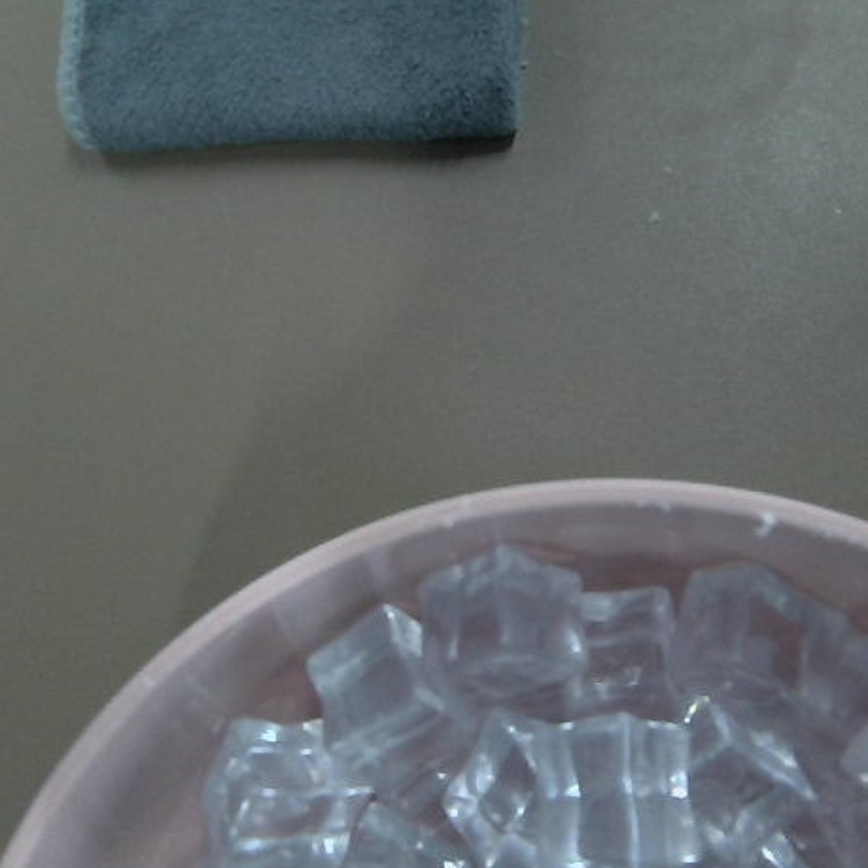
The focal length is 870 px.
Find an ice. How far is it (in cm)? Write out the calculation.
Position in the image: (503, 611)
Edge pixels: (425, 639), (582, 629)
Size in pixels = sqrt((582 - 425)^2 + (639 - 629)^2) = 157 px
Physical size ≈ 2.9 cm
Distance from the camera = focal length * physical size / size in pixels = 870 * 2.9 / 157 = 16.1 cm
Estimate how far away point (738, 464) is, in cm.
22.3
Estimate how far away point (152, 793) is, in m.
0.15
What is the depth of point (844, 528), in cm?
12.9
